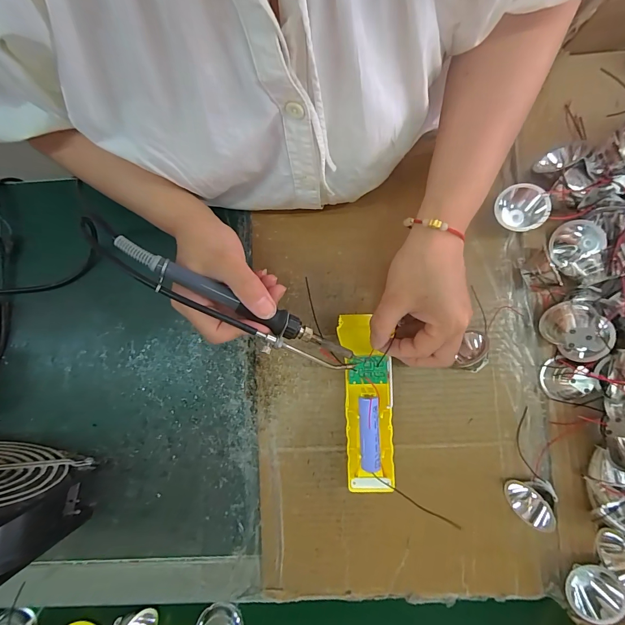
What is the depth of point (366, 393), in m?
0.300
